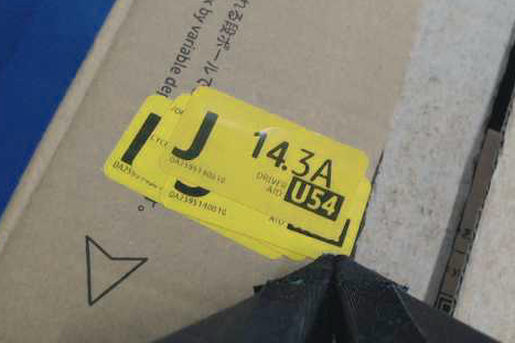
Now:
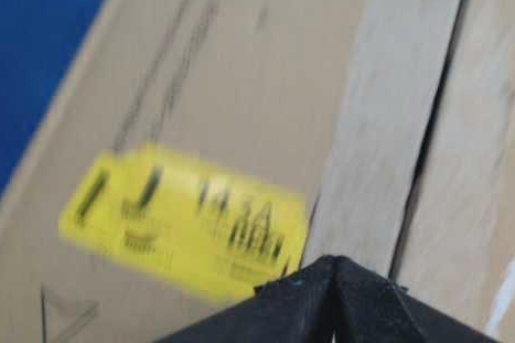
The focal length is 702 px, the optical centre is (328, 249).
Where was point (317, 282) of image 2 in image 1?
on the gripper
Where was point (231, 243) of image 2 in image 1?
[287, 201]
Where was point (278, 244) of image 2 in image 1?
[340, 201]
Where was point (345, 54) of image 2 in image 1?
out of view
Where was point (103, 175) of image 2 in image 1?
[151, 121]
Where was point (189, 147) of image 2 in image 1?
[245, 90]
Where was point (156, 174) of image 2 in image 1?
[208, 123]
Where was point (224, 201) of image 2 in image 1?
[280, 157]
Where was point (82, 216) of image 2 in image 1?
[128, 164]
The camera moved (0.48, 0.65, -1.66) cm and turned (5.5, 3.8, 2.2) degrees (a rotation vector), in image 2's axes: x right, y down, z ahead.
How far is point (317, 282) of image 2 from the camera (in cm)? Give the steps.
Match in image 1: it moves with the camera, so can't triangulate
Depth ≈ 12.9 cm
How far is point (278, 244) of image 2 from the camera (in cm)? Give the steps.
Match in image 1: (340, 201)
Lens distortion: small
Corrected for the turn = (340, 201) rotated by (-5.5, -3.8, -2.2) degrees = (293, 269)
Disparity in y = 269 − 244 = 25 px
Pixels from centre = 269 − 249 = 20 px
Depth = (focal length × move down − pixels from centre × move ahead) / disparity = (702 × 0.65 − 20 × (-1.66)) / 25 = (456.3 − (-33.2)) / 25 = 489.5 / 25 = 19.6 cm
